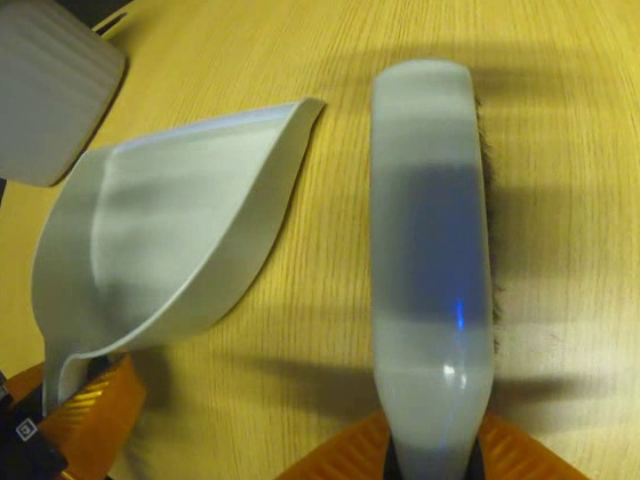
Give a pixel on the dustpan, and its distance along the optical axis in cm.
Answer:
(164, 223), 21.1 cm

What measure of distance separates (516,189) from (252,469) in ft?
0.687

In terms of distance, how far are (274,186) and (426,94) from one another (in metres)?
0.078

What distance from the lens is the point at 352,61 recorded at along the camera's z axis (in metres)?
0.181

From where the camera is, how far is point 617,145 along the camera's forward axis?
114mm

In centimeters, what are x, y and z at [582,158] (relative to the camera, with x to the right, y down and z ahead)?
(10.7, -4.2, 12.1)

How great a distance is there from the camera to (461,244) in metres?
0.102

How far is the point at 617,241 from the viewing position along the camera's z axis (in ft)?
0.356

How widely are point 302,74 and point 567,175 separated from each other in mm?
155

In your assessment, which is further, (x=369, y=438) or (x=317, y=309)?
(x=317, y=309)

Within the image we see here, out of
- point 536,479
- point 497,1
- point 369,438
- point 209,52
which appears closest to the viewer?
point 536,479

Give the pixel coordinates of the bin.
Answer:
(16, 96)

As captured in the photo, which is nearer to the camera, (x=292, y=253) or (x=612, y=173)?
(x=612, y=173)

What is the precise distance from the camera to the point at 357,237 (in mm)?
158

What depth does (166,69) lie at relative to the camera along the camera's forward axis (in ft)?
0.873

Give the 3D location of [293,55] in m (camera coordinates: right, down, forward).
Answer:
(-0.025, -0.128, 0.201)

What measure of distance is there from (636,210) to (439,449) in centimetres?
13.0

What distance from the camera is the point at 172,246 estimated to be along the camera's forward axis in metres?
0.204

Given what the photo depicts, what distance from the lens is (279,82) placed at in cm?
19.9

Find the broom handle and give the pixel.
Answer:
(429, 252)
